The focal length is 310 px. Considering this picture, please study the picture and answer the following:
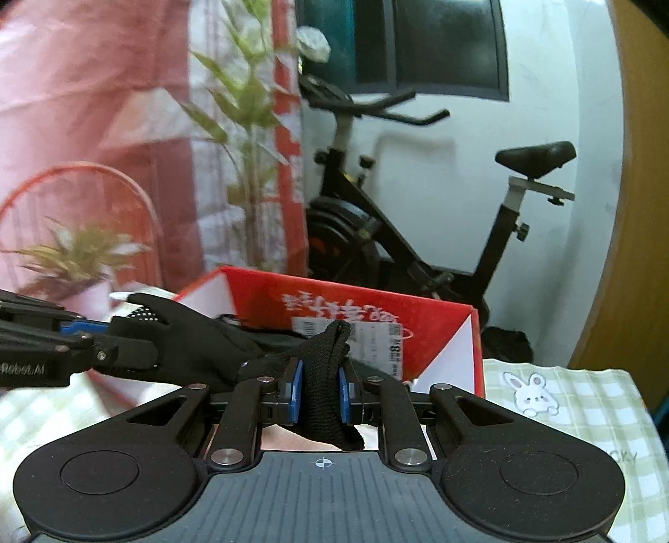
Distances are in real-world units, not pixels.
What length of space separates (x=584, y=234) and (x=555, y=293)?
33.1 cm

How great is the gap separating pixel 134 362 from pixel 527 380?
0.46 m

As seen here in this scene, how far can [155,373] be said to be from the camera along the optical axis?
0.558ft

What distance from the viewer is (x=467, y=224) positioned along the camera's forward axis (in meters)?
1.08

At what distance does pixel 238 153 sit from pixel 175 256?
31.5cm

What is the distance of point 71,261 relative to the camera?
46.3cm

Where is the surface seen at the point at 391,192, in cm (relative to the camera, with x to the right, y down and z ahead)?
(29.4, -40.9, 121.1)

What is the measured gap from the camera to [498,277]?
3.581 ft

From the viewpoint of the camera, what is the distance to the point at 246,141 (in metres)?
0.75

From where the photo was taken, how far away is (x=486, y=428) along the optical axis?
2.42 inches

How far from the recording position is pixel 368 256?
1.06 m

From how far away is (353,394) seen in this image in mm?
95

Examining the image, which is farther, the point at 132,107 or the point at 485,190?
the point at 485,190

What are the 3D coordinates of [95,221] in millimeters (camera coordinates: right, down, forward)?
(-444, -141, 490)

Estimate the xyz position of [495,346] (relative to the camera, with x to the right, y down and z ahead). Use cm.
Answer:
(69.1, 21.3, 107.7)

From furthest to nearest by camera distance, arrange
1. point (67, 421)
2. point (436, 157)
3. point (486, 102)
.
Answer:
point (436, 157) > point (486, 102) > point (67, 421)

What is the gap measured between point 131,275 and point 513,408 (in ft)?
2.41

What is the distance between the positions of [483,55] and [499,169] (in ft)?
1.73

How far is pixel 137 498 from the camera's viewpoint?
0.127 ft

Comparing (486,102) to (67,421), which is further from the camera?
(486,102)

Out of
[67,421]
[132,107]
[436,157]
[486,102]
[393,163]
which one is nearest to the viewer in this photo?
[67,421]

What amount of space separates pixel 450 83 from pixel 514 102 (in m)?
0.32

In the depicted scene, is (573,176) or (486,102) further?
(486,102)
